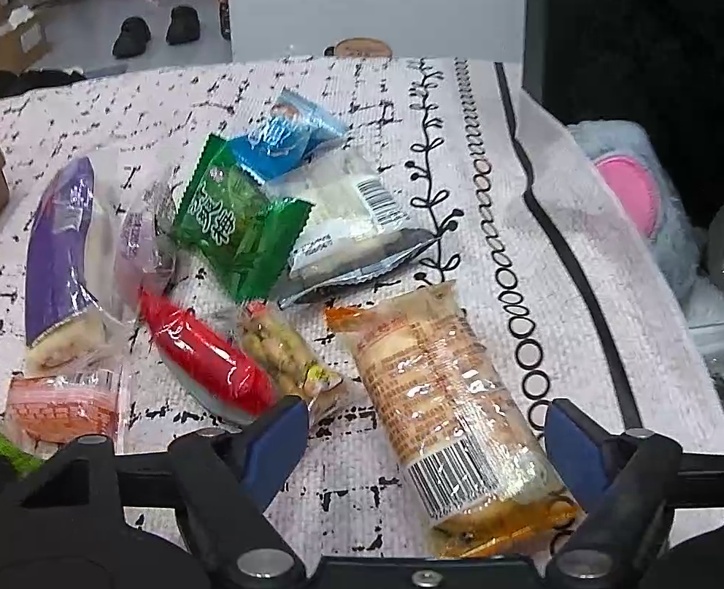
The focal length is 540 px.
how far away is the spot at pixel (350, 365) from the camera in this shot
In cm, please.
20.9cm

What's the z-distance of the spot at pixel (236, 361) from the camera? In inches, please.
6.9in

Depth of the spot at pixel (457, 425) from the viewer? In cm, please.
15.8cm

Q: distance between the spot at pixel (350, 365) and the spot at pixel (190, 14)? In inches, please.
73.8in

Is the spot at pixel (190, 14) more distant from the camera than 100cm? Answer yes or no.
Yes

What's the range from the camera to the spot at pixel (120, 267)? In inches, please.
8.5in

